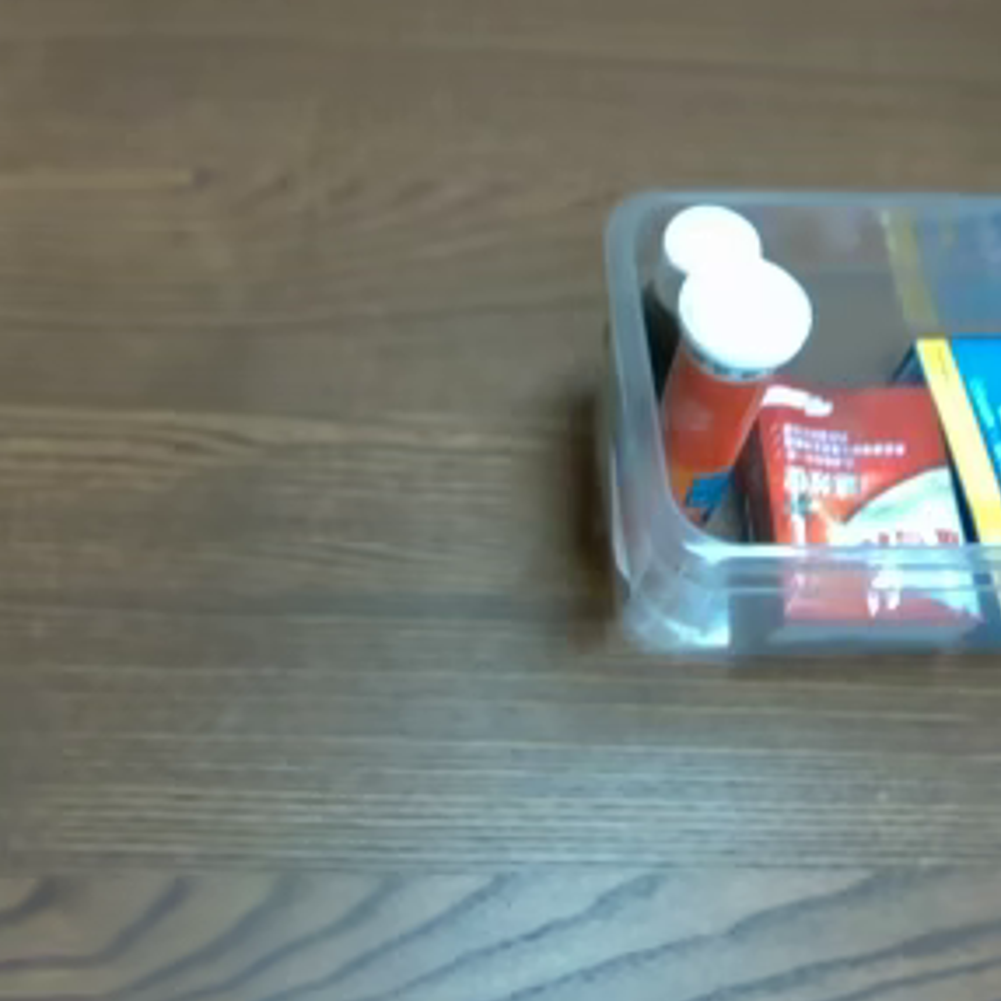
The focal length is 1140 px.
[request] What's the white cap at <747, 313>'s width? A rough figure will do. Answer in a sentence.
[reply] I'd put it at 3cm.
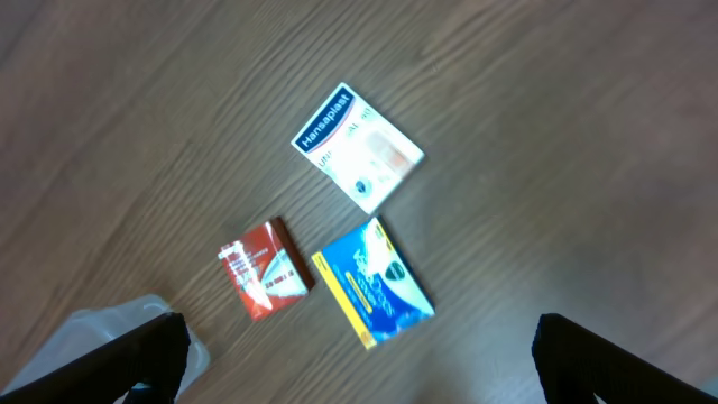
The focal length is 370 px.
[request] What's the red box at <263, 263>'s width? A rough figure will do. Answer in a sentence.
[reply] I'd put it at 8cm.
